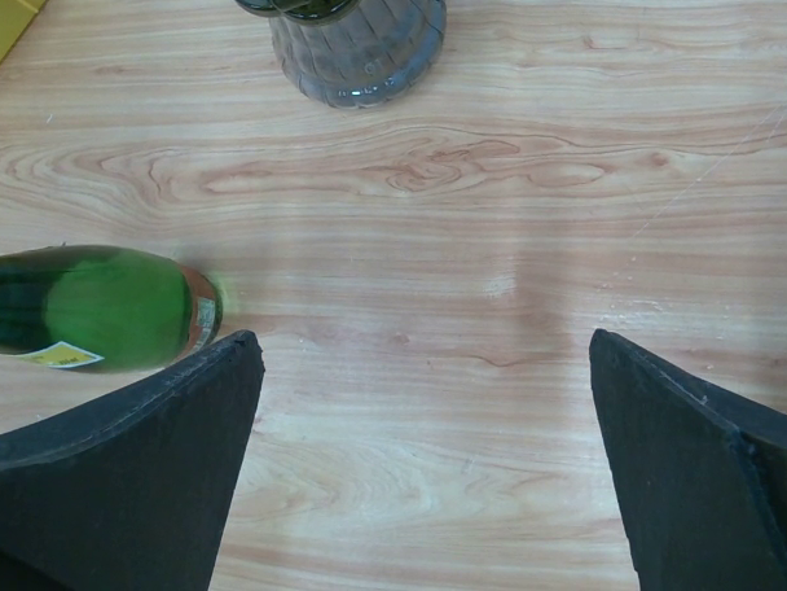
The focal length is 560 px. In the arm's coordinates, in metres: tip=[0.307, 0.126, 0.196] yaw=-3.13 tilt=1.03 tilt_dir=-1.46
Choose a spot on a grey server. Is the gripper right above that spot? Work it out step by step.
Grey server: pixel (355, 27)
Spot straight below the gripper: (470, 350)
Gap right in the image ≈ -0.049 m
Gap up in the image ≈ 0.164 m
Image right, in the arm's axes = (cos(yaw), sin(yaw)) = (cos(-3.13), sin(-3.13)) = (-1.000, -0.012)
Image up, in the arm's axes = (-sin(yaw), cos(yaw)) = (0.012, -1.000)
Move = gap right × image right + gap up × image up = -0.049 × (-1.000, -0.012) + 0.164 × (0.012, -1.000) = (0.051, -0.163) m
New position = tip + move = (0.307, 0.126) + (0.051, -0.163) = (0.358, -0.037) m
Length of the move = √(0.051² + (-0.163)²) = 0.171 m
Lined up (within 0.02 m)? 0.171 ≥ 0.02, so no
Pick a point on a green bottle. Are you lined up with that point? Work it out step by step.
Green bottle: pixel (64, 309)
Spot straight below the gripper: (470, 350)
Gap right in the image ≈ -0.167 m
Gap up in the image ≈ 0.018 m
Image right, in the arm's axes = (cos(yaw), sin(yaw)) = (cos(-3.13), sin(-3.13)) = (-1.000, -0.012)
Image up, in the arm's axes = (-sin(yaw), cos(yaw)) = (0.012, -1.000)
Move = gap right × image right + gap up × image up = -0.167 × (-1.000, -0.012) + 0.018 × (0.012, -1.000) = (0.167, -0.016) m
New position = tip + move = (0.307, 0.126) + (0.167, -0.016) = (0.474, 0.110) m
Length of the move = √(0.167² + (-0.016)²) = 0.168 m
Lined up (within 0.02 m)? 0.168 ≥ 0.02, so no
